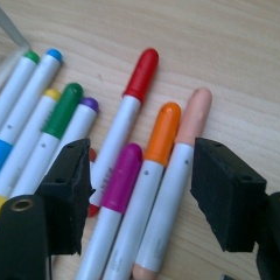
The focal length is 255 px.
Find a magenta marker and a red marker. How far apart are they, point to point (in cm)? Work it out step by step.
Magenta marker: pixel (125, 175), depth: about 17.1 cm
Red marker: pixel (139, 76), depth: about 19.3 cm
Offset across the image: about 7.3 cm
Depth offset = 19.3 - 17.1 = 2.2 cm
Straight-line distance = sqrt(offset across the image^2 + depth offset^2) = sqrt(7.3^2 + 2.2^2) = 7.6 cm
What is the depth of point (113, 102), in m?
0.206
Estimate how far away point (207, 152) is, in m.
0.090
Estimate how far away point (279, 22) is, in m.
0.210
